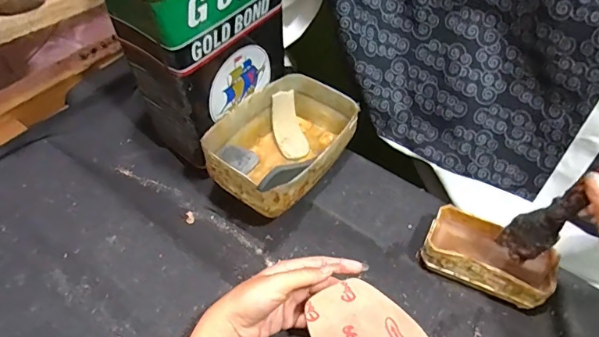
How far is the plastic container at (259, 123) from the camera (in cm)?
54.4
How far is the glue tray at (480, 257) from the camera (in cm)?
47.2
